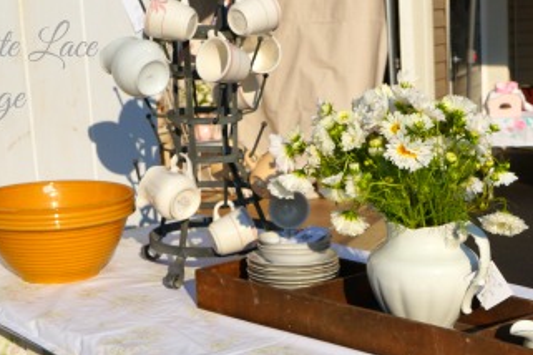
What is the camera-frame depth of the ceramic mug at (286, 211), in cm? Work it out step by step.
Edges: (268, 211), (309, 211)
Physical span parallel to the image plane ≈ 8.8 cm
Span in pixels = 309 − 268 = 41 px
Focal length ≈ 1110 px
Distance = focal length × physical span ÷ span in pixels = 1110 × 8.8 ÷ 41 = 238.2 cm
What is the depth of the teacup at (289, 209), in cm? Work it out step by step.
Edges: (268, 211), (309, 211)
Physical span parallel to the image plane ≈ 8.8 cm
Span in pixels = 309 − 268 = 41 px
Distance = focal length × physical span ÷ span in pixels = 1110 × 8.8 ÷ 41 = 238.2 cm
